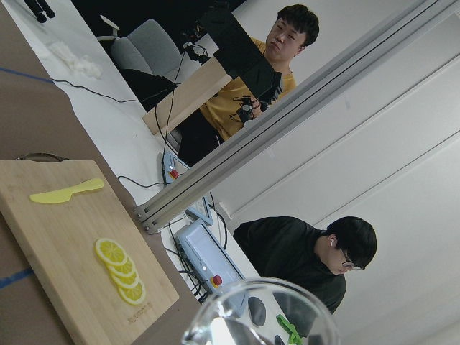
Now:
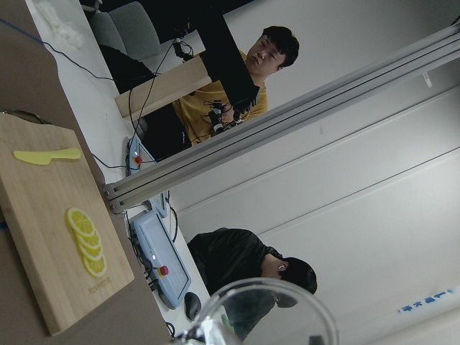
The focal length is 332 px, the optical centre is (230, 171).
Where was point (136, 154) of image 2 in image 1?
[172, 168]
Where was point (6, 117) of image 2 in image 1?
[19, 163]
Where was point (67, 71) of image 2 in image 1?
[89, 103]
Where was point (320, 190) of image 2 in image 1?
[374, 165]
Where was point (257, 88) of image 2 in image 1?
[279, 74]
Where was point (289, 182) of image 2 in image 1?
[339, 163]
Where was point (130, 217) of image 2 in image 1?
[174, 232]
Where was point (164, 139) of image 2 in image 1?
[199, 147]
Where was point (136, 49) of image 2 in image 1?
[160, 65]
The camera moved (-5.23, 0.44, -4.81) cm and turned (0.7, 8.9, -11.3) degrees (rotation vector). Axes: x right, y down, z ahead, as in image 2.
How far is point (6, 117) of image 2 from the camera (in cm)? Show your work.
Match in image 1: (19, 163)
Lens distortion: small
Without the rotation = (19, 163) rotated by (-0.7, -8.9, 11.3) degrees = (-55, 115)
Shift in x = -55 - 6 = -61 px
Pixels from centre = -55 - 230 = -285 px
Depth = (focal length * move right - pixels from centre * move ahead) / shift = (332 * (-5.23) - (-285) * (-4.81)) / (-61) = (-1736.36 - 1370.85) / (-61) = -3107.21 / (-61) = 50.9 cm
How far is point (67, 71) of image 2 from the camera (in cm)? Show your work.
Match in image 1: (89, 103)
Lens distortion: small
Without the rotation = (89, 103) rotated by (-0.7, -8.9, 11.3) degrees = (42, 68)
Shift in x = 42 - 67 = -25 px
Pixels from centre = 42 - 230 = -188 px
Depth = (focal length * move right - pixels from centre * move ahead) / shift = (332 * (-5.23) - (-188) * (-4.81)) / (-25) = (-1736.36 - 904.28) / (-25) = -2640.64 / (-25) = 105.6 cm
